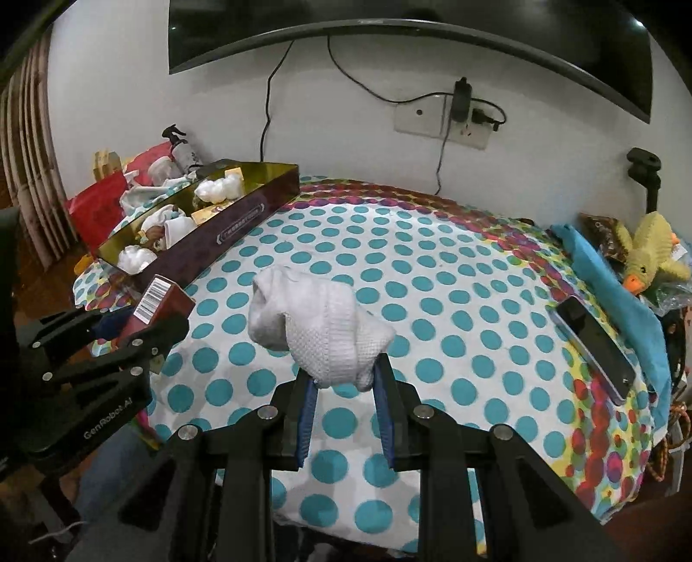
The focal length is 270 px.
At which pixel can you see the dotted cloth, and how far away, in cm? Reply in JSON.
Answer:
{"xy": [432, 302], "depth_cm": 26.1}

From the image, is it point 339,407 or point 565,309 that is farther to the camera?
point 565,309

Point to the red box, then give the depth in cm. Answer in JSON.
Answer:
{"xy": [158, 304], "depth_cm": 14.5}

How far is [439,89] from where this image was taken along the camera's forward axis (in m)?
0.34

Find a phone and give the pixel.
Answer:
[595, 341]

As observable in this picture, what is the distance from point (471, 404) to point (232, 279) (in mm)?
269

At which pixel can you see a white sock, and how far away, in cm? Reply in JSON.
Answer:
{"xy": [315, 320], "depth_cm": 10.0}

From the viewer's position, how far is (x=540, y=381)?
0.19 m

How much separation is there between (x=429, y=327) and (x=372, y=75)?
0.44 meters

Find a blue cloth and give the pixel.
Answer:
(606, 276)

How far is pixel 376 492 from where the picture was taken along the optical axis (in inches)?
5.29

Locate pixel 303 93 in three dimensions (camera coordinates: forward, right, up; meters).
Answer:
(0.421, -0.084, 0.403)

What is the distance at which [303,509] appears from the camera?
125 millimetres

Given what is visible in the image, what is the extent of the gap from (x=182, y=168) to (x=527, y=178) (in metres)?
0.79

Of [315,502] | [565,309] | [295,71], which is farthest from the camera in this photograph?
[295,71]

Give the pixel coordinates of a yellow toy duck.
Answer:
(649, 250)

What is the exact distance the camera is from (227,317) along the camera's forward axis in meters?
0.24

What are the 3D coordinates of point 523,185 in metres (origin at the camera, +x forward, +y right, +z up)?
(0.387, 0.333, 0.201)

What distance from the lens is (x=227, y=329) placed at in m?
0.23

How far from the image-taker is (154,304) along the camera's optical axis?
5.71 inches

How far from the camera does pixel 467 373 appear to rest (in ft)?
0.65

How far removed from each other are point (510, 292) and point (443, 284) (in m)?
0.09

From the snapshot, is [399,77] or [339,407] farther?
[399,77]
